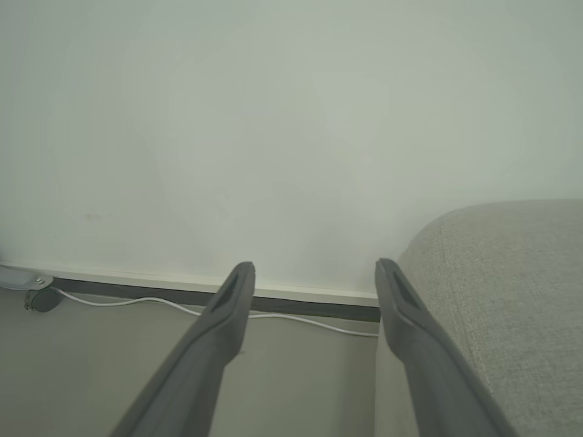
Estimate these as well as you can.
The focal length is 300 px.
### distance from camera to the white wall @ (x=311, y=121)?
41.7 cm.

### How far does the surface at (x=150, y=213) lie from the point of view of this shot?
57.2 cm.

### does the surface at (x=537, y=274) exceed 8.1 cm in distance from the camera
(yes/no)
Yes.

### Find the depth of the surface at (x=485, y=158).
38.7 cm.

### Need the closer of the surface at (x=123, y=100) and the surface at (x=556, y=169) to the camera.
The surface at (x=556, y=169).

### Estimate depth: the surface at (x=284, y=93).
40.5 cm.

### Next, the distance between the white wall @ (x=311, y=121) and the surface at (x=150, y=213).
35.2 cm.

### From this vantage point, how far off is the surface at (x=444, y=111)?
37.0 cm.

